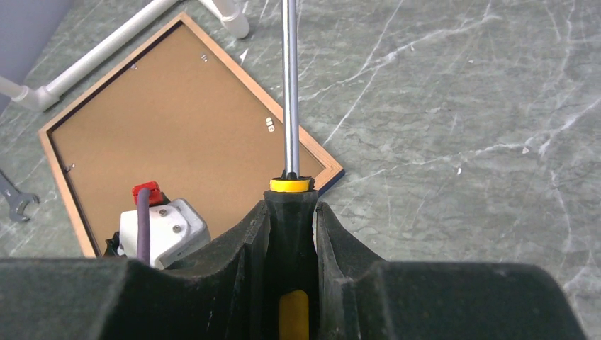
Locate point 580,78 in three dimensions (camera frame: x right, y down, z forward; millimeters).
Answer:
(318, -105, 352)

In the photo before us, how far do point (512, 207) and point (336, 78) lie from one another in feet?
0.880

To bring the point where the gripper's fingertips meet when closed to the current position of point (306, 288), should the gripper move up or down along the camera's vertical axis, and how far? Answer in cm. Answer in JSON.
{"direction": "down", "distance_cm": 2.7}

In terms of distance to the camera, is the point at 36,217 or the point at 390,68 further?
the point at 36,217

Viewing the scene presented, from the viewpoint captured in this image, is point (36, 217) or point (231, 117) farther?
point (36, 217)

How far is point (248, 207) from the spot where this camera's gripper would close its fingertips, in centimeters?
25.3

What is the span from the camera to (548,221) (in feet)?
1.014

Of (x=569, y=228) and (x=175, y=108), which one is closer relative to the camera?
(x=569, y=228)

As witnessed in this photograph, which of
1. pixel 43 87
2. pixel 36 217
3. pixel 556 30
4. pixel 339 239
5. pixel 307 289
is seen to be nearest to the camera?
pixel 339 239

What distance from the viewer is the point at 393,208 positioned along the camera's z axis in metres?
0.352

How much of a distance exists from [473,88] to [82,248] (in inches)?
22.48

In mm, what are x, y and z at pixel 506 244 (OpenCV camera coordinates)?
(205, 78, 311)

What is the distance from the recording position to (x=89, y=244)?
0.432 meters

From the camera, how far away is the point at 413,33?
1.416 ft

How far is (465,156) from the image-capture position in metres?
0.353

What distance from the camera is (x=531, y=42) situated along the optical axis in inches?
15.05

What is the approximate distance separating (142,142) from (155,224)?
0.304m

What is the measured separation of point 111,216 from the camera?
1.477 feet

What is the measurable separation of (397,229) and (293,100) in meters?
0.266

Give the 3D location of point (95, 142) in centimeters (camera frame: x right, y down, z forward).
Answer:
(-35.6, -4.5, 51.4)

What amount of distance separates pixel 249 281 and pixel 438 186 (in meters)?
0.313

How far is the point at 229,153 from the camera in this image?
16.88 inches

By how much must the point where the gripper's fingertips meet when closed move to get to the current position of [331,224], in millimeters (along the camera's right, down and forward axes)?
(15, 1, -39)

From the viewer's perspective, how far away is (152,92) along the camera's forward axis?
20.39 inches

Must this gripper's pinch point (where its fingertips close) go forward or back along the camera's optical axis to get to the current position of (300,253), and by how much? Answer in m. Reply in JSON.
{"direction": "back", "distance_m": 0.033}

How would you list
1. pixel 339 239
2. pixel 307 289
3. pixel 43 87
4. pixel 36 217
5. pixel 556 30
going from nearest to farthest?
1. pixel 339 239
2. pixel 307 289
3. pixel 556 30
4. pixel 36 217
5. pixel 43 87
